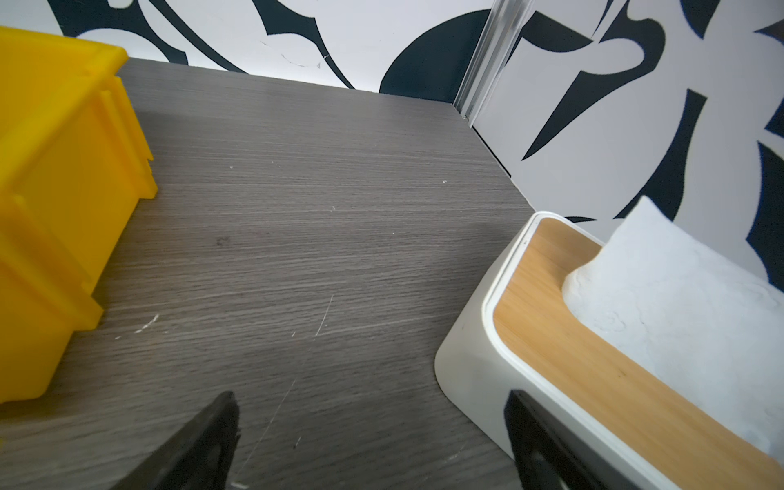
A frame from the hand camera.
**Question:** The yellow bin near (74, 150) — how far ahead of the fingertips along the approach axis? Report lengths in centimetres. Return JSON.
**Answer:** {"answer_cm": 7.4}

**Question:** How far does the yellow bin sit to either side of the jaws? Report lengths in centimetres. Return JSON. Count right as positive.
**Answer:** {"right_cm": -14.0}

**Question:** What up/down adjustment of the end effector, in its own frame, centers it on the yellow bin? Report lengths in centimetres. Return JSON. Positive means up.
**Answer:** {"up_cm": 6.8}

